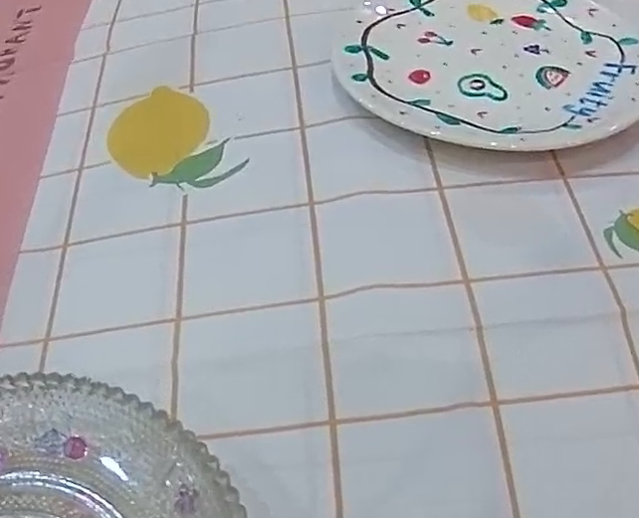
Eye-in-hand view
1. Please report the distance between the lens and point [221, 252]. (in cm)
The depth is 27.7 cm.
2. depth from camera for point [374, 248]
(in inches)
Roughly 10.6 in.
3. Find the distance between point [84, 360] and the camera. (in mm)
The camera is 250 mm from point [84, 360].
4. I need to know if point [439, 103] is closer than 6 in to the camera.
Nope.
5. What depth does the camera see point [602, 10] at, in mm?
Maybe 346 mm.
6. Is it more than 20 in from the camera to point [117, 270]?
Nope.
